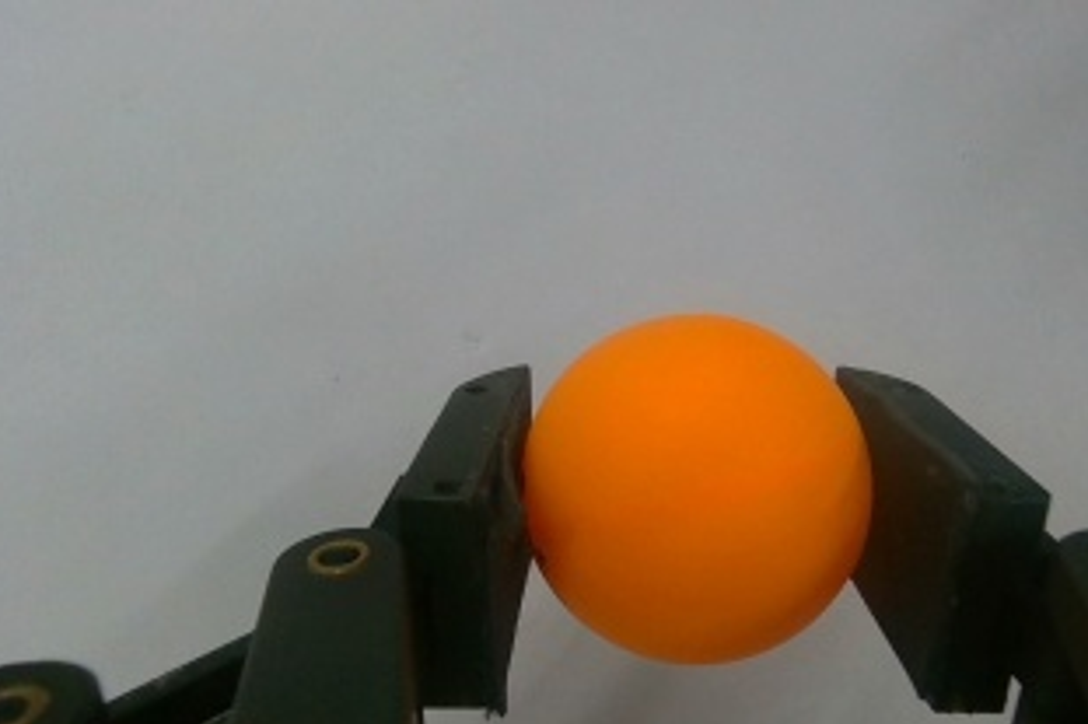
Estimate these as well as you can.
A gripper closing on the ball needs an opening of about 4.0 cm.
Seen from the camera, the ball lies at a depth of 8.2 cm.
